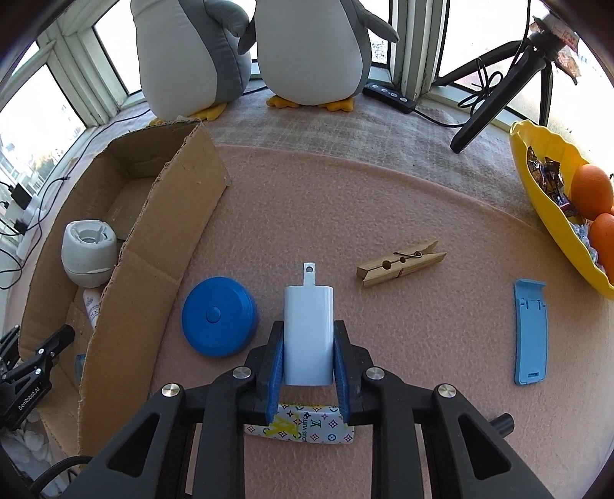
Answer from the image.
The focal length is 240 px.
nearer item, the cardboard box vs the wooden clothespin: The cardboard box.
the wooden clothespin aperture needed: 15 millimeters.
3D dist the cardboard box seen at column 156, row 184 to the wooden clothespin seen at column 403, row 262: 153 millimeters.
